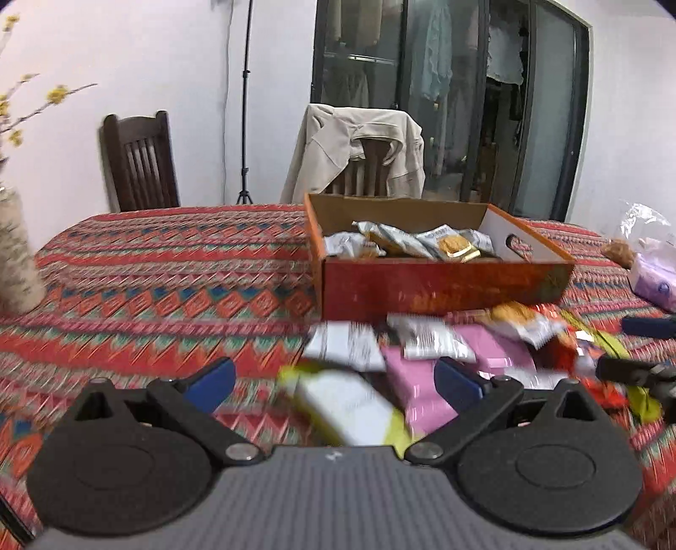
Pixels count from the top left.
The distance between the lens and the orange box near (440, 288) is 28.8 centimetres.
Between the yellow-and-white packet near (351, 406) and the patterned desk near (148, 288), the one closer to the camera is the yellow-and-white packet.
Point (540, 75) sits 165.5 centimetres from the camera.
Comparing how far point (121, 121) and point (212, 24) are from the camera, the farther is point (212, 24).
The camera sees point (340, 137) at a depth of 113.4 centimetres.
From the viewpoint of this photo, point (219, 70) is 125.9 centimetres away.
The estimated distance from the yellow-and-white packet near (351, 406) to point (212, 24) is 168.4 centimetres.
